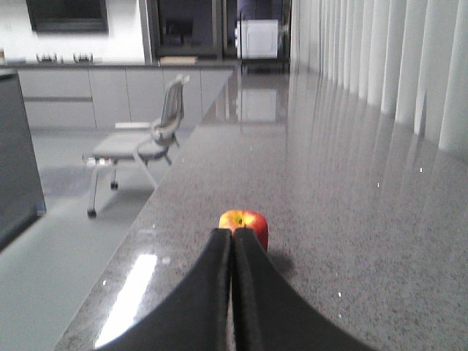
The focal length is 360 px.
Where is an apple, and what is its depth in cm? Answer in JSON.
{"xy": [232, 219], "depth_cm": 44.8}
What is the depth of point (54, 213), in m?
2.435
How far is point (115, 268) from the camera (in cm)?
46.2
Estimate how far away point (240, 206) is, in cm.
61.8
